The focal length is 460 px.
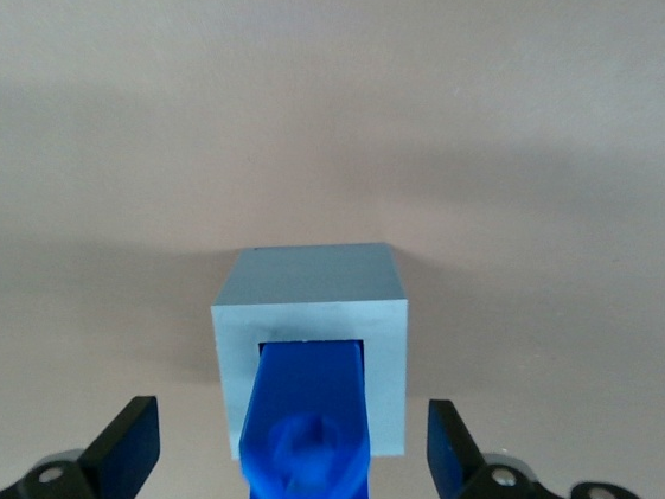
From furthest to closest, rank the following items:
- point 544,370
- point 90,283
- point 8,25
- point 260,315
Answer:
1. point 544,370
2. point 90,283
3. point 8,25
4. point 260,315

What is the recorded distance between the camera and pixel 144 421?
0.127 m

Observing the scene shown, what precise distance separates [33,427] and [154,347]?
0.115m

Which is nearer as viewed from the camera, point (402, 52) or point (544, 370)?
point (402, 52)

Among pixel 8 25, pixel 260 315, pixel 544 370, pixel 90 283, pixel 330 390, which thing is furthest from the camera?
pixel 544 370

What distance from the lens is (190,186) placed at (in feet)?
0.883

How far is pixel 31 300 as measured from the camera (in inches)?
11.52

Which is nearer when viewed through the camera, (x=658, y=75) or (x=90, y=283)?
(x=658, y=75)

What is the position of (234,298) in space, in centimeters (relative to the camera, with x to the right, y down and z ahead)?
(-4.6, 2.3, 21.5)

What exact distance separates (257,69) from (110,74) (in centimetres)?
8.1

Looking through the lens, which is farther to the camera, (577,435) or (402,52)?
(577,435)

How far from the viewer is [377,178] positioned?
26.9cm

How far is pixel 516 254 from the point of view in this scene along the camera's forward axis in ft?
0.938

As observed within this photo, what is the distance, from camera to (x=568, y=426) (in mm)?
330

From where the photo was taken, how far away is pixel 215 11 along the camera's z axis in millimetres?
238

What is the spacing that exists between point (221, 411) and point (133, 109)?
0.208 m

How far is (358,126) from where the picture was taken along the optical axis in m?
0.259

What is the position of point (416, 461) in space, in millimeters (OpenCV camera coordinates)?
(62, 157, 340)

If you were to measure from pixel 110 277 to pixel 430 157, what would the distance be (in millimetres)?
212

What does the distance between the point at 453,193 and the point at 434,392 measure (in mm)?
141

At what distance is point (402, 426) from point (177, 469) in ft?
0.658

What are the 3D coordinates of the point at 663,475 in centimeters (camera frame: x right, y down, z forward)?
(25.0, 17.1, 34.6)

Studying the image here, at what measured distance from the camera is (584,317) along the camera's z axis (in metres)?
0.301
